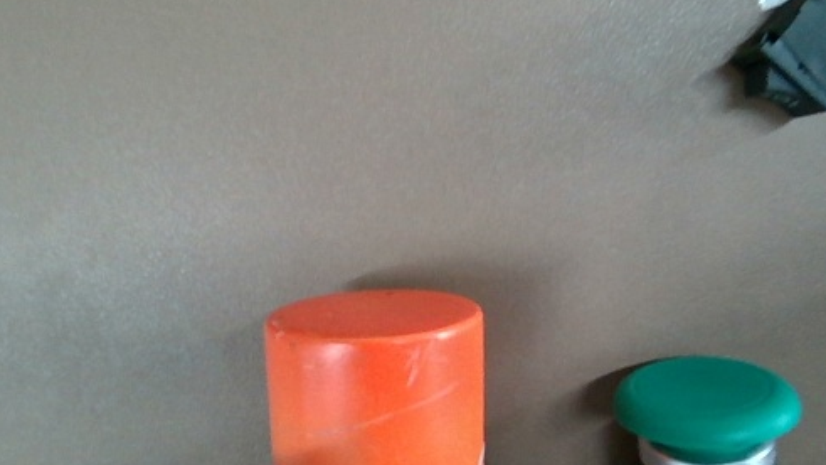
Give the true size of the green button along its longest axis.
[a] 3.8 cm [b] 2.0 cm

a

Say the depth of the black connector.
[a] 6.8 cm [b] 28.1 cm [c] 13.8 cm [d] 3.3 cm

c

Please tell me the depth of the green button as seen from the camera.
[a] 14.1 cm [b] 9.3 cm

a

